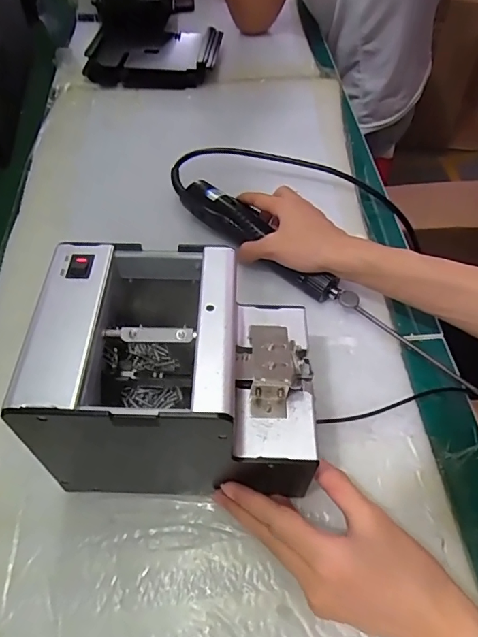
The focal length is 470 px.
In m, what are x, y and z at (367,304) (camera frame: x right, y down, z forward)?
(0.126, -0.014, 0.470)

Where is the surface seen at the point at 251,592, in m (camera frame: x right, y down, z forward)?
(0.008, 0.186, 0.327)

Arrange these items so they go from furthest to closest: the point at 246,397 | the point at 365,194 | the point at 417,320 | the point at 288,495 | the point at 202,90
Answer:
the point at 202,90 → the point at 365,194 → the point at 417,320 → the point at 288,495 → the point at 246,397

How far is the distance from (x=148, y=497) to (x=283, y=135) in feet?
1.616

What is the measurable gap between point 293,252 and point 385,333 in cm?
11.2

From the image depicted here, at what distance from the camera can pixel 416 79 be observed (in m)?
0.929

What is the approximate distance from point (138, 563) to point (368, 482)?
18.0cm

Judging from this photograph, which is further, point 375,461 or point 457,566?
point 375,461

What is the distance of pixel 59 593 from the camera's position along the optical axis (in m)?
0.323

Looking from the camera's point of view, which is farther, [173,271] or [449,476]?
[449,476]

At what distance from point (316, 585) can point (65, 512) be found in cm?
18.7

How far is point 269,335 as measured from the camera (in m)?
0.328

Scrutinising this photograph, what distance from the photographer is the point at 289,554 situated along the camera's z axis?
299mm

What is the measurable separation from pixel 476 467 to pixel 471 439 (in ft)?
0.078

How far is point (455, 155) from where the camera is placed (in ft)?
6.018

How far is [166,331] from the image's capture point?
296mm

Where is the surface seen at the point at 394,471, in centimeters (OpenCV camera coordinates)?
(12.1, 11.9, 37.6)

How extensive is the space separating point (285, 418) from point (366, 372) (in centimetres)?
13.6

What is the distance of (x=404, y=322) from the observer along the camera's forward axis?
0.470 metres

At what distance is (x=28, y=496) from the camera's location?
1.174ft

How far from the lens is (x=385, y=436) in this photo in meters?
0.394

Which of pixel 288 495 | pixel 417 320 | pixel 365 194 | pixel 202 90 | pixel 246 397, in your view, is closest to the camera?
pixel 246 397

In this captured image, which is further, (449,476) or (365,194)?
(365,194)
